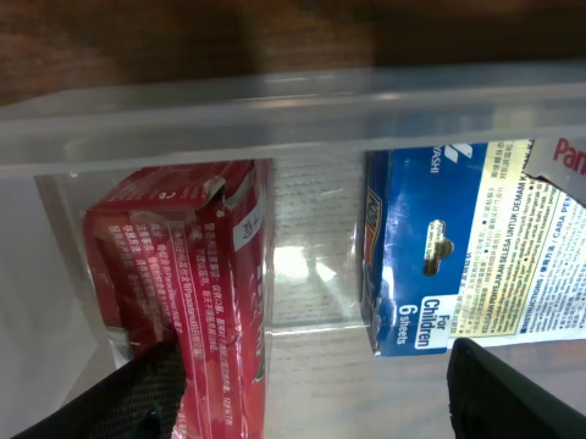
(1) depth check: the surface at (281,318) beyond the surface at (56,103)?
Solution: yep
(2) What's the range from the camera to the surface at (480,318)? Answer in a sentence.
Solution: I'd estimate 150 mm.
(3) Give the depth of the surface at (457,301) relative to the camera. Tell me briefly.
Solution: Depth: 145 mm.
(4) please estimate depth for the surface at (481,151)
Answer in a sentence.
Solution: The depth is 118 mm.
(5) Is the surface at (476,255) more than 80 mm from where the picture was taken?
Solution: yep
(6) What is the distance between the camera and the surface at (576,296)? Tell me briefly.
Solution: Estimated at 150 mm.
